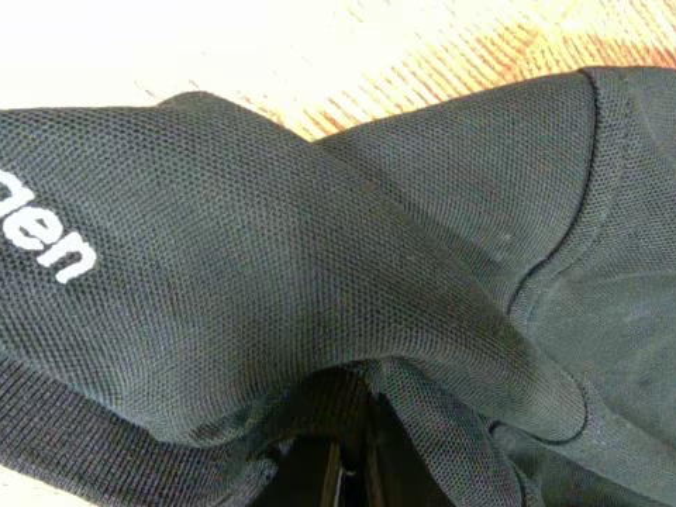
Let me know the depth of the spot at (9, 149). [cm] 6.3
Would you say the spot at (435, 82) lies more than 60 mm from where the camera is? Yes.
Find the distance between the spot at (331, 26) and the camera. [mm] 95
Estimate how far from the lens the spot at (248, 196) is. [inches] 2.9
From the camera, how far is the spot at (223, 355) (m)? 0.082
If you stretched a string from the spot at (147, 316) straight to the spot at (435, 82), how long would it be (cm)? 7.8
